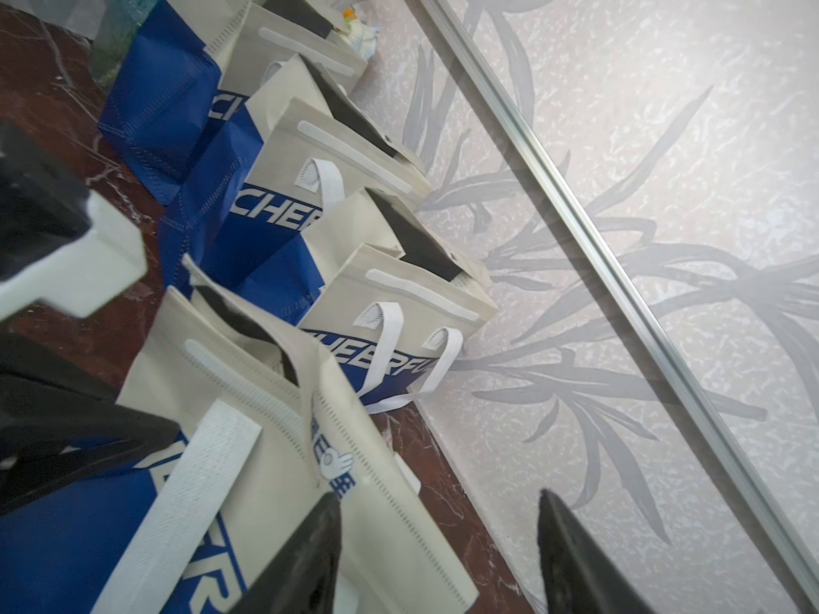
Q1. Robot self-check: advance 13 cm in gripper direction; still short of the bag at 368,282?
A1. yes

Q2. How much do the fingers need to go left or right to get in line with the bag at 368,282 (centimetres)?
A2. left by 5.5 cm

